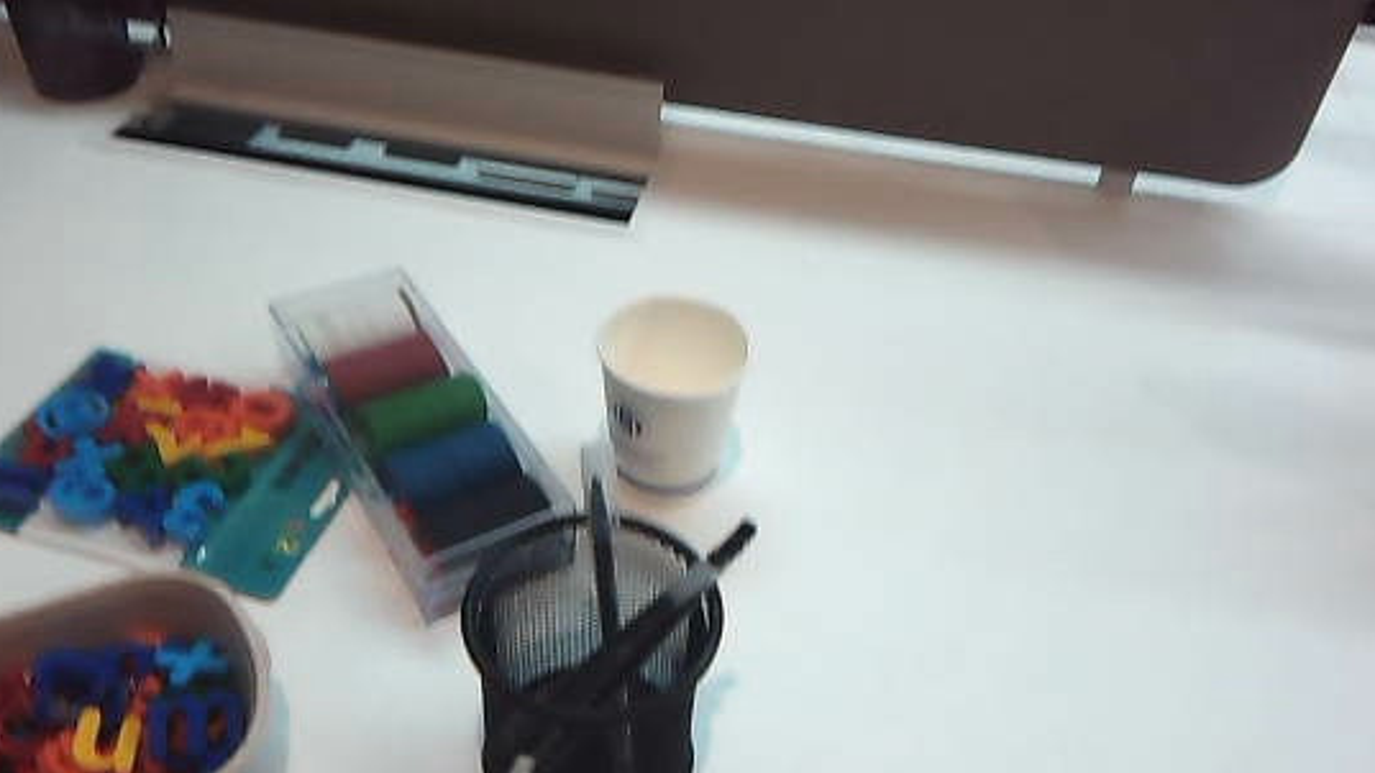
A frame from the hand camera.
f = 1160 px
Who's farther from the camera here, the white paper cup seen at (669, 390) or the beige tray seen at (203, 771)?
The white paper cup is farther.
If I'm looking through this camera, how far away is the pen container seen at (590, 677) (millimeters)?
422 millimeters.
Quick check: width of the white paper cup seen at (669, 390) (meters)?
Probably around 0.061 meters.
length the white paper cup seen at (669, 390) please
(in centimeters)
It measures roughly 9.5 centimeters.
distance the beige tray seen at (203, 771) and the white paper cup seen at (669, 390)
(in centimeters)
Just about 24.9 centimeters.
